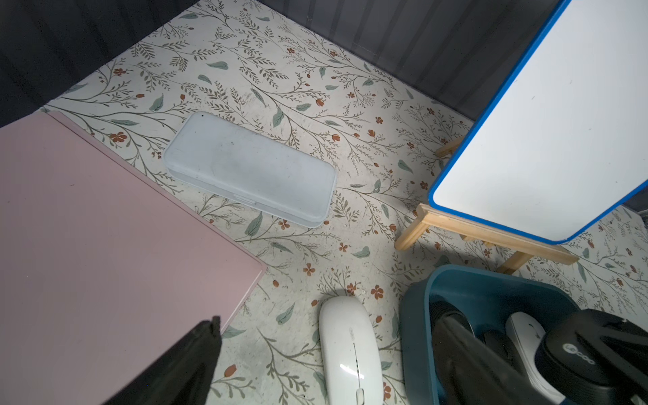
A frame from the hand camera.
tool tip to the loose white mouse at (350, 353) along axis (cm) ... 7.6
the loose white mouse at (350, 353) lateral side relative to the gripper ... right
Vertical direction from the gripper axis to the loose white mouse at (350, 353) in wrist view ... down
